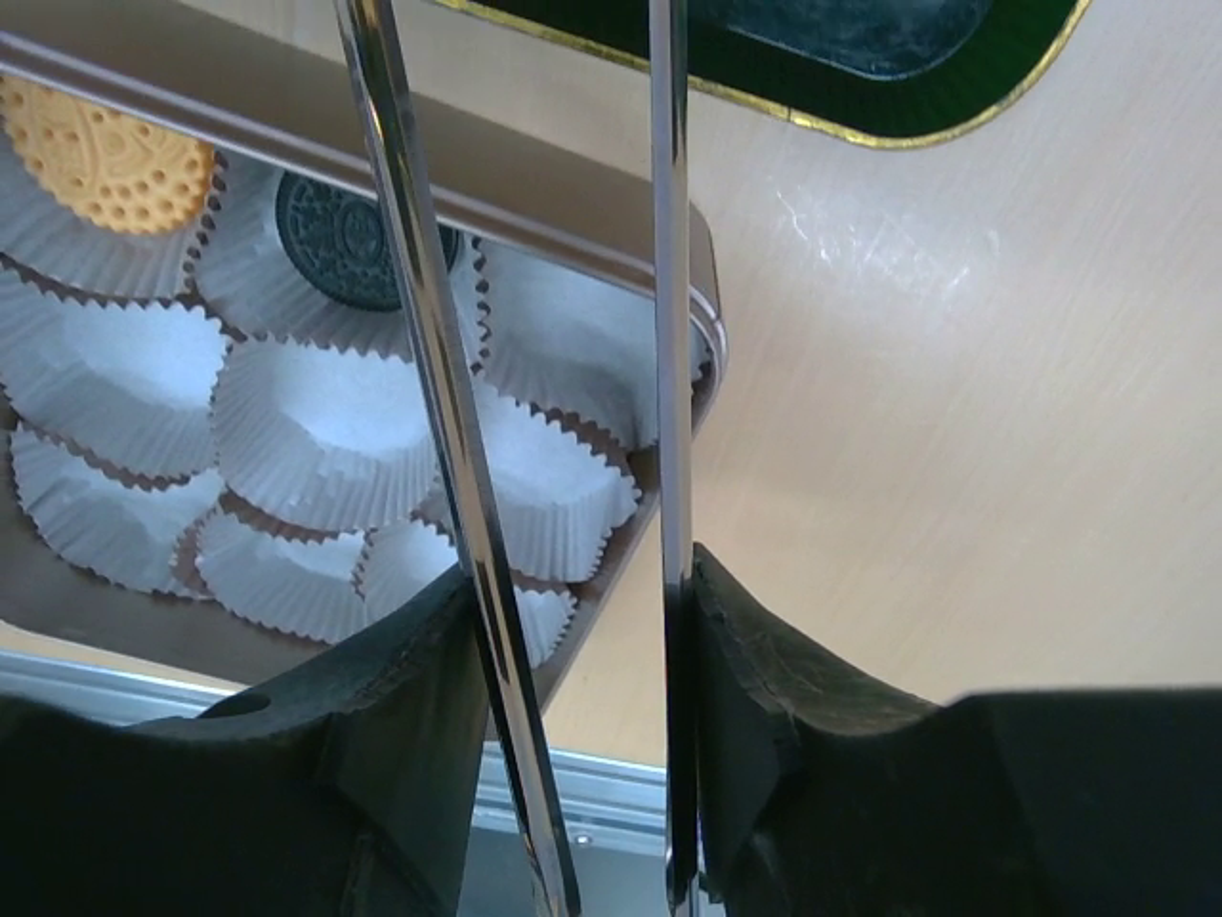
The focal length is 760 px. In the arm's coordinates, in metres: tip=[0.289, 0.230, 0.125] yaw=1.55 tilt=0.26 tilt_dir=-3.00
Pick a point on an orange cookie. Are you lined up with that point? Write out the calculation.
Orange cookie: at (125, 172)
Spot straight below the gripper: (607, 364)
Gap right in the image ≈ -0.119 m
Gap up in the image ≈ 0.056 m
Image right, in the arm's axes = (cos(yaw), sin(yaw)) = (cos(1.55), sin(1.55)) = (0.021, 1.000)
Image up, in the arm's axes = (-sin(yaw), cos(yaw)) = (-1.000, 0.021)
Move = gap right × image right + gap up × image up = -0.119 × (0.021, 1.000) + 0.056 × (-1.000, 0.021) = (-0.058, -0.118) m
Goal = tip + move = (0.289, 0.230) + (-0.058, -0.118) = (0.231, 0.112) m
Distance to move = √((-0.058)² + (-0.118)²) = 0.131 m
Lined up (within 0.02 m)? 0.131 ≥ 0.02, so no
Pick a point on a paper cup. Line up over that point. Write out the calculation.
Paper cup: at (117, 530)
Spot straight below the gripper: (607, 364)
Gap right in the image ≈ -0.173 m
Gap up in the image ≈ -0.066 m
Image right, in the arm's axes = (cos(yaw), sin(yaw)) = (cos(1.55), sin(1.55)) = (0.021, 1.000)
Image up, in the arm's axes = (-sin(yaw), cos(yaw)) = (-1.000, 0.021)
Move = gap right × image right + gap up × image up = -0.173 × (0.021, 1.000) + (-0.066) × (-1.000, 0.021) = (0.062, -0.174) m
Goal = tip + move = (0.289, 0.230) + (0.062, -0.174) = (0.351, 0.056) m
Distance to move = √(0.062² + (-0.174)²) = 0.185 m
Already lined up (within 0.02 m)? 0.185 ≥ 0.02, so no
